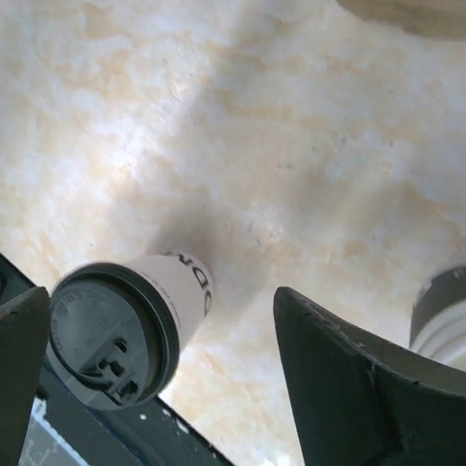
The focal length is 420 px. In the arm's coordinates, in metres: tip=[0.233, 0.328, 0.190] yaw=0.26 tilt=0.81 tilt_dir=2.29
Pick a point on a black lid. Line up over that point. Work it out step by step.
Black lid: pixel (108, 351)
Spot straight below the gripper: (268, 229)
Offset right in the image ≈ -0.062 m
Offset up in the image ≈ -0.058 m
Image right, in the arm's axes = (cos(yaw), sin(yaw)) = (cos(0.26), sin(0.26)) = (0.966, 0.257)
Image up, in the arm's axes = (-sin(yaw), cos(yaw)) = (-0.257, 0.966)
Move = offset right × image right + offset up × image up = -0.062 × (0.966, 0.257) + (-0.058) × (-0.257, 0.966) = (-0.045, -0.072) m
Goal = tip + move = (0.233, 0.328) + (-0.045, -0.072) = (0.188, 0.256) m
Length of the move = √((-0.045)² + (-0.072)²) = 0.085 m
Lined up to begin with (within 0.02 m)? 0.085 ≥ 0.02, so no
